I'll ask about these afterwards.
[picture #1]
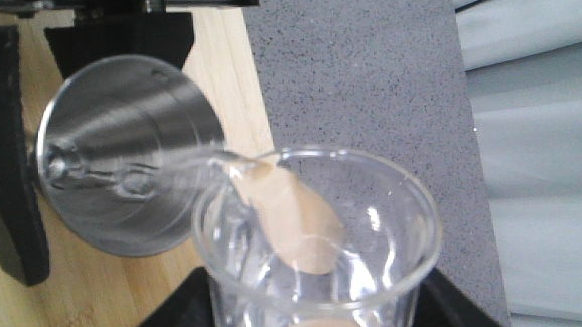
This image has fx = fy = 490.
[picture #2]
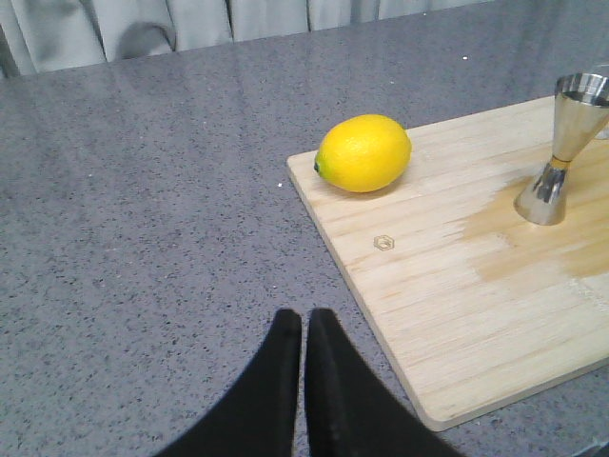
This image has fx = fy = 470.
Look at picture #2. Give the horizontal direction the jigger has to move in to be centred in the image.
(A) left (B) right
A
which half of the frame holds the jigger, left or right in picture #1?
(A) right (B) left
B
